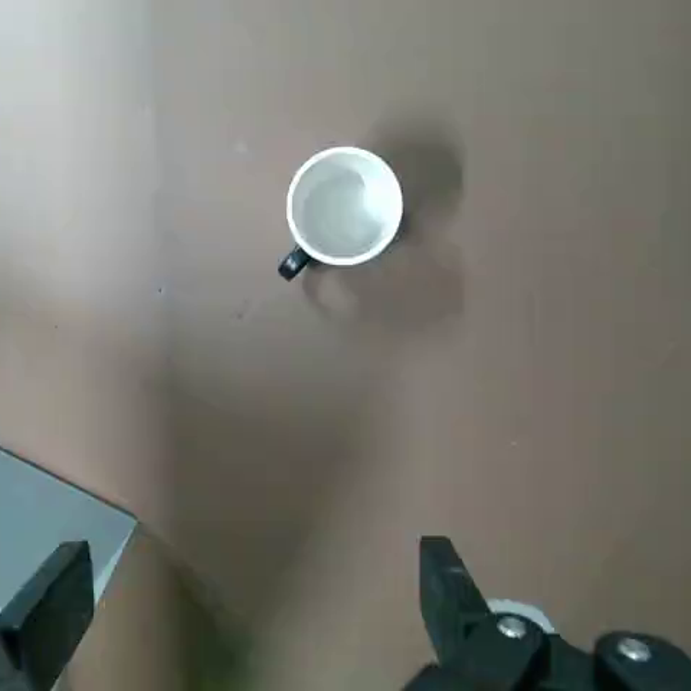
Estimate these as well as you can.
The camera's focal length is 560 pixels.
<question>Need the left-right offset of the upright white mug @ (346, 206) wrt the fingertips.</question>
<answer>Right 60 millimetres</answer>
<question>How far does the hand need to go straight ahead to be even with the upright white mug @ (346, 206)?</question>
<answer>401 millimetres</answer>
